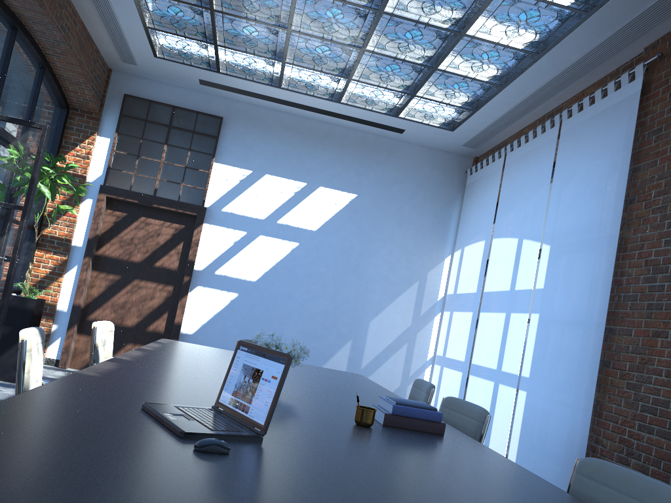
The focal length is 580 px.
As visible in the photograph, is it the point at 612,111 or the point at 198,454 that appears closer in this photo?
the point at 198,454

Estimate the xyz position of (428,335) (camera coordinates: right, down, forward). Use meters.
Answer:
(1.34, 0.86, 8.31)

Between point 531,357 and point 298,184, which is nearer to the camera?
point 531,357

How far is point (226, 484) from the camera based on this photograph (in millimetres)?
1321

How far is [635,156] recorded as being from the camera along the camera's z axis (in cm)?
472

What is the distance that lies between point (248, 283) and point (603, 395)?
482 centimetres

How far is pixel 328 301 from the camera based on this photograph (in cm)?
811

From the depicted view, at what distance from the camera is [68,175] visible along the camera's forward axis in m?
6.28

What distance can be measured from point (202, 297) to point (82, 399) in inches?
236

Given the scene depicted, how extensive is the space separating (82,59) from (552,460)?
6.52 meters

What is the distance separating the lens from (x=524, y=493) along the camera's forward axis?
1.81 metres

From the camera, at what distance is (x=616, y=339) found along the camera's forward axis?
4.49 metres

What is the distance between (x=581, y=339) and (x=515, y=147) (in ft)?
9.73

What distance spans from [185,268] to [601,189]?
524 cm

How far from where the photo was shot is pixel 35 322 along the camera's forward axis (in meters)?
6.19

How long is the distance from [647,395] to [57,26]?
626 cm

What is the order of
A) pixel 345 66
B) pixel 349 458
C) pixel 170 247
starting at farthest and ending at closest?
pixel 170 247 > pixel 345 66 > pixel 349 458

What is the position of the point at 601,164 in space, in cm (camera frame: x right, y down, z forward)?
(231, -96, 506)

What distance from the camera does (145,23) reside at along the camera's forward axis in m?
6.26

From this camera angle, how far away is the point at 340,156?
8252 millimetres

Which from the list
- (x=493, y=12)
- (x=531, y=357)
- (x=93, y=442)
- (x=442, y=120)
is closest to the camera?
(x=93, y=442)

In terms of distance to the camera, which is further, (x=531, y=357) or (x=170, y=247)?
(x=170, y=247)

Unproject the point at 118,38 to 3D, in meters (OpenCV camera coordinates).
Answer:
(-2.52, -2.74, 6.73)
